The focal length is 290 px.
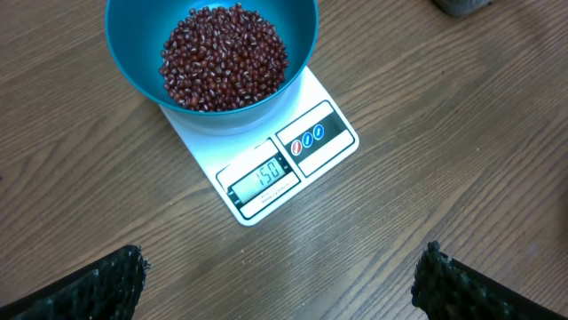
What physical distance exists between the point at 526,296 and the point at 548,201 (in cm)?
10.9

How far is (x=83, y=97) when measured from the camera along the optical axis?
1.035 feet

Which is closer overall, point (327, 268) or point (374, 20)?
point (327, 268)

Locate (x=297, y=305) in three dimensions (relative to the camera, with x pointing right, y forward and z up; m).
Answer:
(0.012, 0.288, -0.145)

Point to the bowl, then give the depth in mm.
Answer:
(134,54), 246 mm

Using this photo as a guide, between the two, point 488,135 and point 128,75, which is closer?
point 128,75

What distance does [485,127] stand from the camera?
1.106 ft

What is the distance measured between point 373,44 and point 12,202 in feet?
1.408

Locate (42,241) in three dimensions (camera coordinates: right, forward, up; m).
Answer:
(-0.243, 0.285, -0.080)

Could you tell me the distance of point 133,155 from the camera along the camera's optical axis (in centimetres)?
30.6

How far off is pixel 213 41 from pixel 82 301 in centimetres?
25.4

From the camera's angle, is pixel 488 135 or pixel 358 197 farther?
pixel 488 135

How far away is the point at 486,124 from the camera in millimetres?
338

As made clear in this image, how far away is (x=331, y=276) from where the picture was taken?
0.295 meters

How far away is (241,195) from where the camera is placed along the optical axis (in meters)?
0.288

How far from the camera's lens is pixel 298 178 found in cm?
29.7

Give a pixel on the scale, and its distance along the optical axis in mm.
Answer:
(311,164), 299 mm

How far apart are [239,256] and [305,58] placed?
0.657 feet

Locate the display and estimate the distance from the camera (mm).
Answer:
(262,175), 293 mm

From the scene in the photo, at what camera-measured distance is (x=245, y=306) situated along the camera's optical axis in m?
0.285
